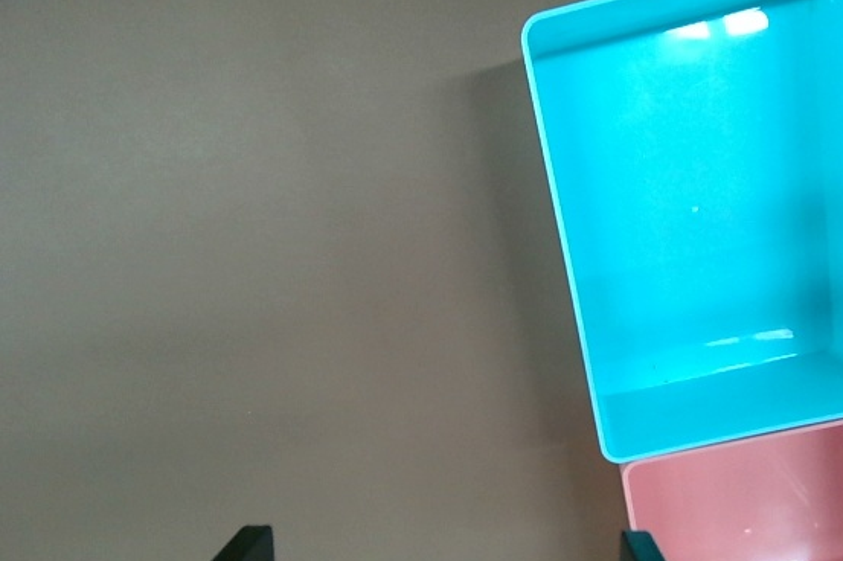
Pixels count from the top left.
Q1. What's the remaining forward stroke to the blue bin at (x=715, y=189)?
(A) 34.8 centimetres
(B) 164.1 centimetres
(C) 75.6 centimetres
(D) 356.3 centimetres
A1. (A) 34.8 centimetres

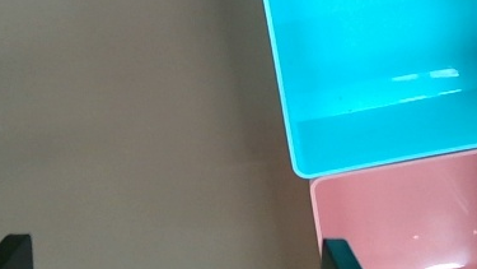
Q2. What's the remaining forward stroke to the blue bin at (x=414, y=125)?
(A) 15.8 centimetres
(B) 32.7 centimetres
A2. (B) 32.7 centimetres

